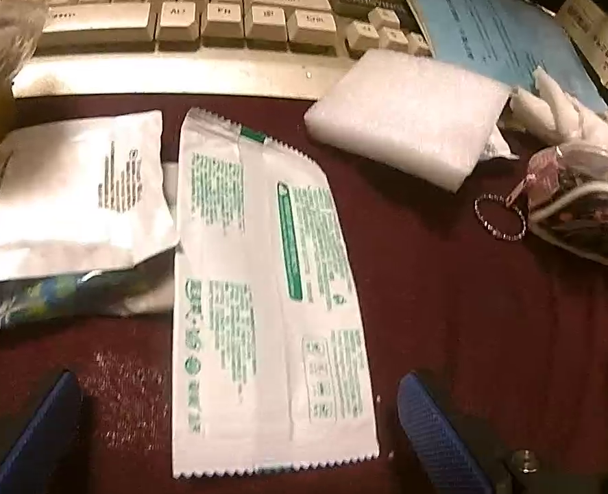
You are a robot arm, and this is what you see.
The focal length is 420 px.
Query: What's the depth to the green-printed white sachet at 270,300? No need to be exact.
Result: 5 in
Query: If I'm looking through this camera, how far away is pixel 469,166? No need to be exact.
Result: 6 in
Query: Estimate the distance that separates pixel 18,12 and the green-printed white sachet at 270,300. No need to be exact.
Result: 5 in
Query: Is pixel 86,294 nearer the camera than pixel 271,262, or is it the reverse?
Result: Pixel 86,294
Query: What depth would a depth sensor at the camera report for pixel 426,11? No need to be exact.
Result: 9 in
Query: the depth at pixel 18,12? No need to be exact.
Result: 4 in
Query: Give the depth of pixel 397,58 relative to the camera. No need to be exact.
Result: 8 in
